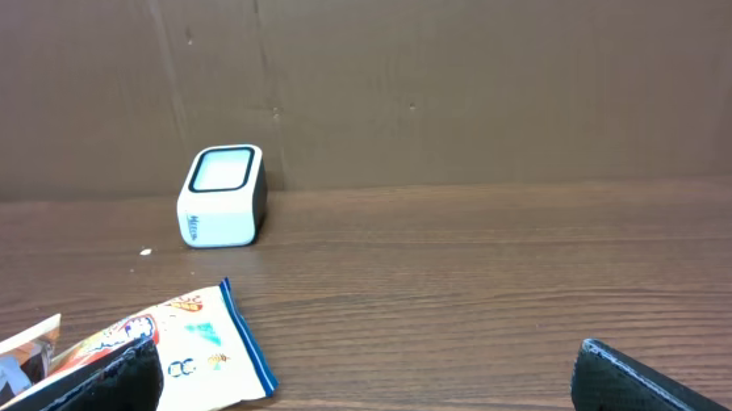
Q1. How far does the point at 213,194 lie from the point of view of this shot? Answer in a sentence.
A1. The camera is separated from the point at 213,194 by 49.6 centimeters.

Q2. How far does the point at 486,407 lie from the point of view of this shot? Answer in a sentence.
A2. The camera is separated from the point at 486,407 by 28.8 centimeters.

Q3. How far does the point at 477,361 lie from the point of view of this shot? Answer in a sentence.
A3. The camera is separated from the point at 477,361 by 32.6 centimeters.

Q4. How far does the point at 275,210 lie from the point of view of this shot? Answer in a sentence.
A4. The camera is separated from the point at 275,210 by 59.2 centimeters.

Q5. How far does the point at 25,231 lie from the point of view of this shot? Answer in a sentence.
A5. The camera is separated from the point at 25,231 by 58.4 centimeters.

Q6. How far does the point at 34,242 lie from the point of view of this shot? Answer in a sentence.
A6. The camera is separated from the point at 34,242 by 55.3 centimeters.

